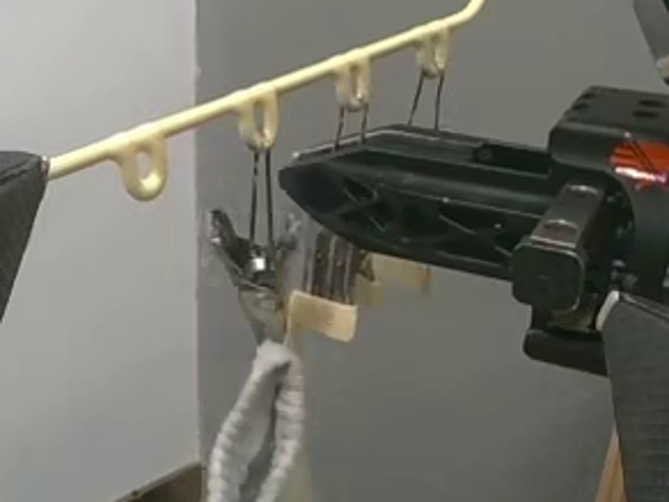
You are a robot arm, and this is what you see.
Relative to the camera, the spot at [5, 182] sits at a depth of 9 centimetres.
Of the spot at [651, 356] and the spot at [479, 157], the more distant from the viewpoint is the spot at [479, 157].
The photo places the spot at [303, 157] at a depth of 22 centimetres.
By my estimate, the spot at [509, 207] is 20 centimetres from the camera.
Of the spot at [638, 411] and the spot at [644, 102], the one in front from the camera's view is the spot at [638, 411].
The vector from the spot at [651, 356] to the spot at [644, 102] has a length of 12 centimetres.
